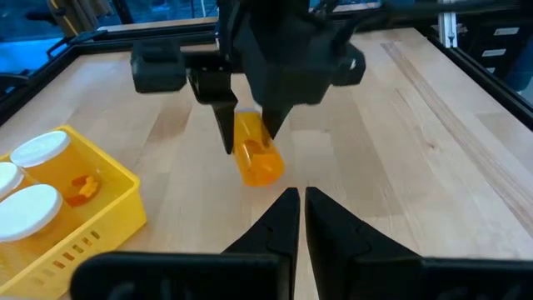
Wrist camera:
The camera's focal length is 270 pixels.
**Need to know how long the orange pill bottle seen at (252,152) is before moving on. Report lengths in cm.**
About 7.5 centimeters

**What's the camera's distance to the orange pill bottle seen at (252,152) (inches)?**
About 9.7 inches

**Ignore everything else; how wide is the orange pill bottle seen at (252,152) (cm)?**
About 4.0 centimeters

